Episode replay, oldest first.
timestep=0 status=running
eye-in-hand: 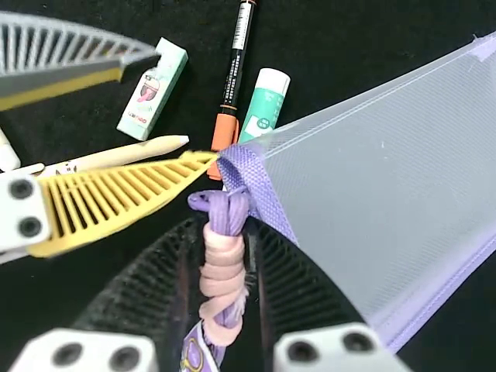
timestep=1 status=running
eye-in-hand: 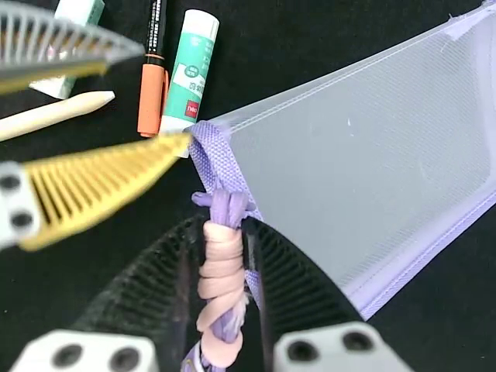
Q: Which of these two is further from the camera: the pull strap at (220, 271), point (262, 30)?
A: point (262, 30)
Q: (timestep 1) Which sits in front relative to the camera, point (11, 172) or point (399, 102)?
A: point (11, 172)
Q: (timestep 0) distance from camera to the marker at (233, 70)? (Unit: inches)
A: 8.7 inches
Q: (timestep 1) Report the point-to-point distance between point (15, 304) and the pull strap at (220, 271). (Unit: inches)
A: 7.1 inches
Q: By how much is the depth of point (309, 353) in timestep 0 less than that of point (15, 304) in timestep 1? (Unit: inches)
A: 6.1 inches
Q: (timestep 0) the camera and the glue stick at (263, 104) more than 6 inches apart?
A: yep
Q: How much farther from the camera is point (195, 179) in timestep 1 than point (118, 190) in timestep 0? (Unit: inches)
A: 4.4 inches
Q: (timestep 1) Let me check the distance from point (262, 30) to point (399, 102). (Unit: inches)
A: 3.9 inches
